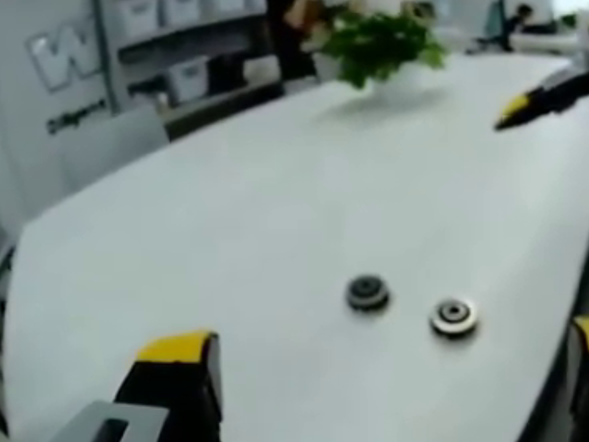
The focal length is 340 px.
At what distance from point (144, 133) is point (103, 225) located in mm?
628

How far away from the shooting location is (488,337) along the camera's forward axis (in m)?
0.25

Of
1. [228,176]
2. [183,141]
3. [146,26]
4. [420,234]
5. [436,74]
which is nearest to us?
[420,234]

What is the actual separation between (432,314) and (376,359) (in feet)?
0.21

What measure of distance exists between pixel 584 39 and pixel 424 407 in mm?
346

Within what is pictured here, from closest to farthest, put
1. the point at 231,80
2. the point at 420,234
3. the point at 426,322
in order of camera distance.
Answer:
the point at 426,322
the point at 420,234
the point at 231,80

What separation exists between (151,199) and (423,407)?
26.82 inches

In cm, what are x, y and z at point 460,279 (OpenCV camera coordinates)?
(16.8, 6.5, 32.2)

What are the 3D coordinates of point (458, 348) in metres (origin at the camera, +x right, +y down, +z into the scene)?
(0.134, 0.116, 0.258)

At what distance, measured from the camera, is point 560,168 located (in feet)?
1.39

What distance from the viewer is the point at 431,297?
12.45 inches

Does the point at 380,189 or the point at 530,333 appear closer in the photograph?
the point at 530,333

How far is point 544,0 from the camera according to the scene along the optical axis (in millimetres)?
2978

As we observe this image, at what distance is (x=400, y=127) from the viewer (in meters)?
0.75

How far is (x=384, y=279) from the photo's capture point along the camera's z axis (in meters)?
0.36

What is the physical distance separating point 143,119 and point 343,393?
122.2 centimetres

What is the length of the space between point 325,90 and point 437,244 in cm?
110.1

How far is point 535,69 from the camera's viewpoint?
1052 millimetres

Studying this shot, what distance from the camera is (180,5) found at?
1.79 meters

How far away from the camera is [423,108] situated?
33.54 inches

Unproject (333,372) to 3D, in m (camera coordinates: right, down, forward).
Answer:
(0.027, 0.134, 0.280)

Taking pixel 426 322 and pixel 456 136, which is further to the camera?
pixel 456 136

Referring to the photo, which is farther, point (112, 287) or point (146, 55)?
point (146, 55)
